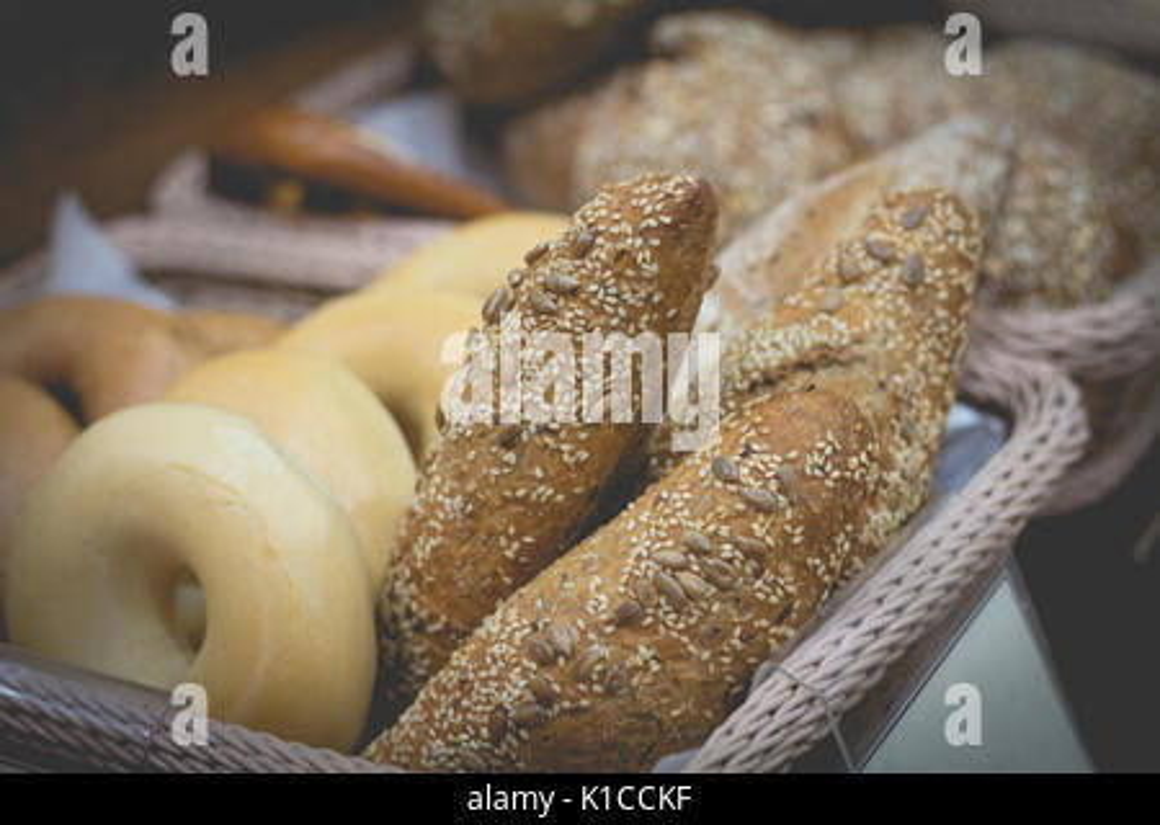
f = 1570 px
The white bagel at (318,434) appears at a camera distance of 42 centimetres.
